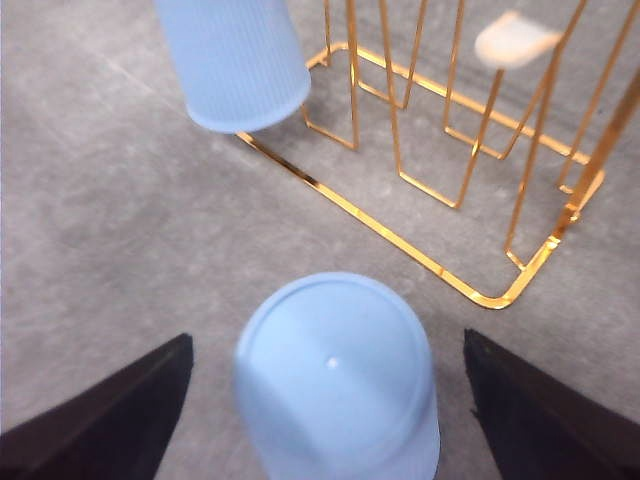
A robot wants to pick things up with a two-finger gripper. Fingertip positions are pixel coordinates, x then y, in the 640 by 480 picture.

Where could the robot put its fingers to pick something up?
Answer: [[520, 78], [582, 128]]

